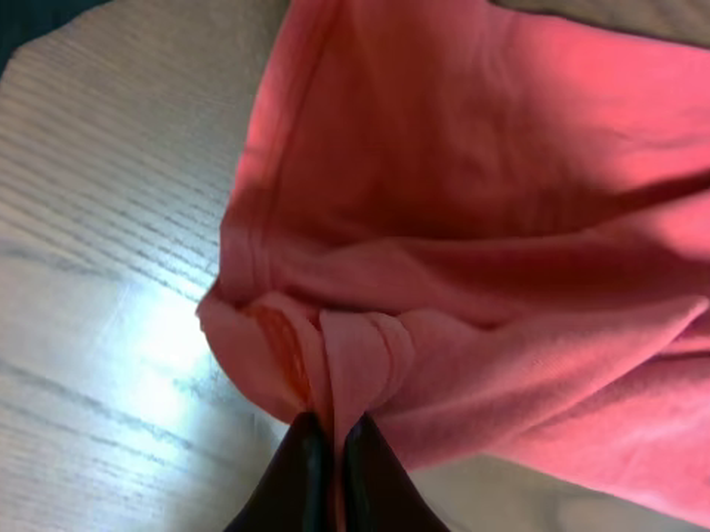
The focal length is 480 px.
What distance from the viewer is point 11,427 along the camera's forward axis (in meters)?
0.232

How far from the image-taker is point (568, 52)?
0.212 m

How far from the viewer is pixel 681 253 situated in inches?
8.96

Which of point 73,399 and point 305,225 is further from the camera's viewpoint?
point 73,399

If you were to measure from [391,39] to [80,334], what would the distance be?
197 millimetres

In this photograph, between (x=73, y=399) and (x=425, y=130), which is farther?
(x=73, y=399)

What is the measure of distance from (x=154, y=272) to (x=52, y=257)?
46 mm

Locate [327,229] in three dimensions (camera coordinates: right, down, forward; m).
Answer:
(-0.012, -0.016, 0.206)

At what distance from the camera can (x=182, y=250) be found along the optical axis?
8.76 inches

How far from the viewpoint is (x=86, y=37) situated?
0.193 m

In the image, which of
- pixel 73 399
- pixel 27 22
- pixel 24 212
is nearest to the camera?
pixel 27 22

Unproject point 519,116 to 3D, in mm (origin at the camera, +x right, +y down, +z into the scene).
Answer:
(72, -66, 214)

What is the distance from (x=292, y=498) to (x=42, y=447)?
0.241 meters

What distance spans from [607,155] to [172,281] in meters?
0.209

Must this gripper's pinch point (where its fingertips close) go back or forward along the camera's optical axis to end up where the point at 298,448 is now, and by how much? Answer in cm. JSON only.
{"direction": "back", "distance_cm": 2.0}

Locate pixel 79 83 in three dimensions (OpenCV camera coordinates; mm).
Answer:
(-117, -78, 197)

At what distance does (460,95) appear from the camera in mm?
208

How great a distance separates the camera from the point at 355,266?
19.8cm

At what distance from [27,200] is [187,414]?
128mm

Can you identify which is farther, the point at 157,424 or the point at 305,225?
the point at 157,424

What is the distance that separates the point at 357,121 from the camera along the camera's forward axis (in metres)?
0.205

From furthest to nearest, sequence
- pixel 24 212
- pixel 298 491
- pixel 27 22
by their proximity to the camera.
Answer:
pixel 24 212
pixel 27 22
pixel 298 491

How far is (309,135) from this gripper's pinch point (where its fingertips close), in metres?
0.140

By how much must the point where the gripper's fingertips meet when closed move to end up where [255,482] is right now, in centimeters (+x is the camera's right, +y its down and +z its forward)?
(-5.0, 8.6, 16.6)

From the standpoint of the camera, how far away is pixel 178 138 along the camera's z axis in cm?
21.0

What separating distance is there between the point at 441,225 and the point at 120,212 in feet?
0.477

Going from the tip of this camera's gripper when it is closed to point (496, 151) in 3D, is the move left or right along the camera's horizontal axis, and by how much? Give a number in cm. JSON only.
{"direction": "right", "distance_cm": 6.7}
